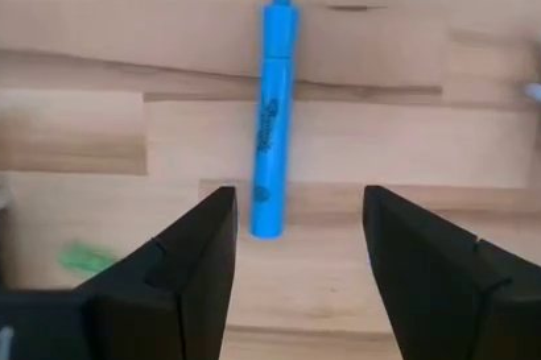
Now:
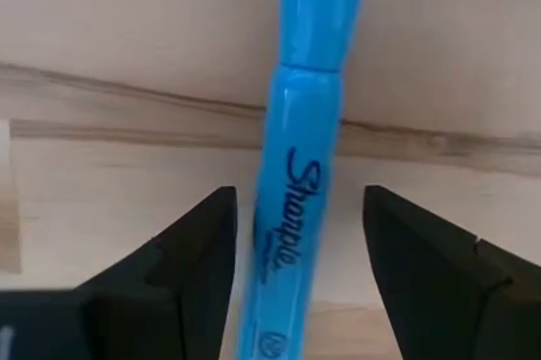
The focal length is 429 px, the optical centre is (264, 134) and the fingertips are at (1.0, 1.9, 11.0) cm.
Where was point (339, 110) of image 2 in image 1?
[292, 76]
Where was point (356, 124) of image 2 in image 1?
[315, 84]
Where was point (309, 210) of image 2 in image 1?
[276, 121]
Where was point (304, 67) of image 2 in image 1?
[275, 57]
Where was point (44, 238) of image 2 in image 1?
[160, 153]
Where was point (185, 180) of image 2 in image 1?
[231, 117]
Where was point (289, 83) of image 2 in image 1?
[269, 65]
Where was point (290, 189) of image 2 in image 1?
[266, 111]
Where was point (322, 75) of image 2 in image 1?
[282, 60]
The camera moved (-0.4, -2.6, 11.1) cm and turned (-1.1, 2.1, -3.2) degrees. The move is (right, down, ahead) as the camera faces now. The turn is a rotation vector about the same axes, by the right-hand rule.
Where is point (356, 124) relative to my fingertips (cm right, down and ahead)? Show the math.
Same point in image 1: (315, 84)
Lens distortion: small
Corrected for the turn = (315, 84) rotated by (1.1, -2.1, 3.2) degrees = (302, 78)
Disparity in x = 302 - 356 = -54 px
Pixels from centre = 302 - 264 = 38 px
Depth = (focal length × move right - pixels from centre × move ahead) / disparity = (429 × (-0.4) - 38 × 11.1) / (-54) = (-171.6 - 421.8) / (-54) = -593.4 / (-54) = 11.0 cm
Right of the camera = (x - centre x) × depth / focal length = (356 - 264) × 11.0 / 429 = 2.4 cm
Down from the camera = (y - centre y) × depth / focal length = (124 - 134) × 11.0 / 429 = -0.3 cm
From the fingertips = (right, down, depth) - fingertips = (2.4, -0.3, 11.0) - (1.0, 1.9, 11.0) = (1.4, -2.2, 0.0) cm
Is that point where the fingertips would close? no
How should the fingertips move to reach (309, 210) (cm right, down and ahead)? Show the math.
Same point in image 1: (276, 121)
Lens distortion: small
Corrected for the turn = (276, 121) rotated by (1.1, -2.1, 3.2) degrees = (261, 113)
Disparity in y = 113 - 210 = -97 px
Pixels from centre = 113 - 134 = -21 px
Depth = (focal length × move down - pixels from centre × move ahead) / disparity = (429 × (-2.6) - (-21) × 11.1) / (-97) = (-1115.4 - (-233.1)) / (-97) = -882.3 / (-97) = 9.1 cm
Right of the camera = (x - centre x) × depth / focal length = (309 - 264) × 9.1 / 429 = 1.0 cm
Down from the camera = (y - centre y) × depth / focal length = (210 - 134) × 9.1 / 429 = 1.6 cm
From the fingertips = (right, down, depth) - fingertips = (1.0, 1.6, 9.1) - (1.0, 1.9, 11.0) = (0.0, -0.3, -1.9) cm
Is that point where the fingertips would close? yes
